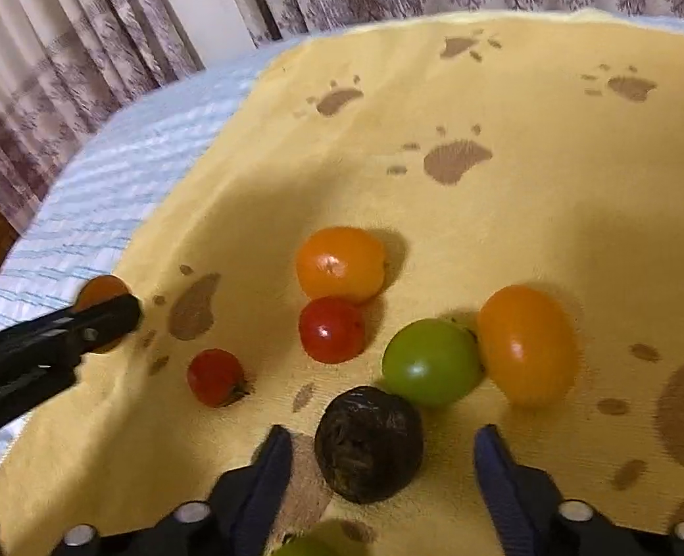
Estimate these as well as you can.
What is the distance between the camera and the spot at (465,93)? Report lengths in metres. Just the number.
0.269
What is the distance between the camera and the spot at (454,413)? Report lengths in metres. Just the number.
0.136
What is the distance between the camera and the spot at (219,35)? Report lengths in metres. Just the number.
0.859
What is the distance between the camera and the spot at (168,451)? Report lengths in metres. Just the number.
0.171
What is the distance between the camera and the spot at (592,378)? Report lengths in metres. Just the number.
0.122
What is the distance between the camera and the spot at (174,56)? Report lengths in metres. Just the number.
0.879
